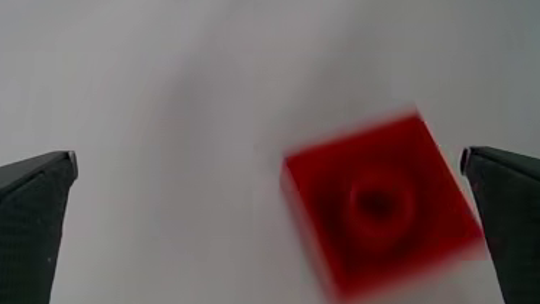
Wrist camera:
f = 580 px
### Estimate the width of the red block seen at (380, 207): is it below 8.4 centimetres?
Yes.

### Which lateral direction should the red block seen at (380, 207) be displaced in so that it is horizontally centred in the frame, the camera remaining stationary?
Left.

